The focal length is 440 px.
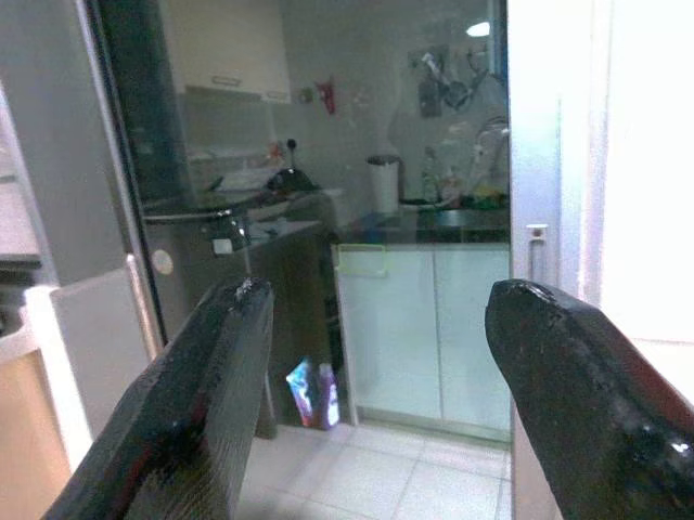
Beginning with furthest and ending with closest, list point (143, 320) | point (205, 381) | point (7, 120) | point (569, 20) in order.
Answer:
point (143, 320)
point (7, 120)
point (569, 20)
point (205, 381)

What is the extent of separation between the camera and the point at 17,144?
2.105 feet

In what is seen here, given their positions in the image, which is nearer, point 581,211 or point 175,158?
point 581,211

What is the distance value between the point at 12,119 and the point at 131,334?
38.1 centimetres

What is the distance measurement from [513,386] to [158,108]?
39.16 inches

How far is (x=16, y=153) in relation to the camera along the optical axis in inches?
25.34

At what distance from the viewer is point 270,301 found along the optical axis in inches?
3.86

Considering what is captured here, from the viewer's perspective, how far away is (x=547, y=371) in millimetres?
77

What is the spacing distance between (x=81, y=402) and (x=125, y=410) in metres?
0.770

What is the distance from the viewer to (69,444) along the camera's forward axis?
72.5 centimetres

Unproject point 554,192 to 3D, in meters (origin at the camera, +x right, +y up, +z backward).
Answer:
(0.200, 0.061, -0.419)

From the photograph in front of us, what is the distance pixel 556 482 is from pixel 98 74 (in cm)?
89.1

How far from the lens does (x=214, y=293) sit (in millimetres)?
82

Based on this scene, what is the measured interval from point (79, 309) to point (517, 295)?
0.770 meters

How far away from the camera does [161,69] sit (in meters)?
0.925

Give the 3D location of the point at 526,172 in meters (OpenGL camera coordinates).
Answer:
(0.176, 0.082, -0.427)

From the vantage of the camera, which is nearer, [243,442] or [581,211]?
[243,442]

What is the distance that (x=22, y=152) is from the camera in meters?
0.645

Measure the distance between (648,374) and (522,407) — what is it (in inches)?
1.11

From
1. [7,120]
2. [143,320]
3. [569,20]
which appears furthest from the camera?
[143,320]

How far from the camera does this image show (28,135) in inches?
25.79

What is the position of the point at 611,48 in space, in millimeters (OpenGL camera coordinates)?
(226, 179, -371)

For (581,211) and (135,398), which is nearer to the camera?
(135,398)
